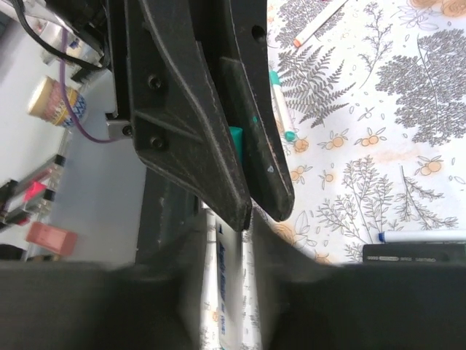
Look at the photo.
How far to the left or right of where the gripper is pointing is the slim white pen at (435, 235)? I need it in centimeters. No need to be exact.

16 cm right

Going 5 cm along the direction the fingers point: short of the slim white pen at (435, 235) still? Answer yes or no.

No

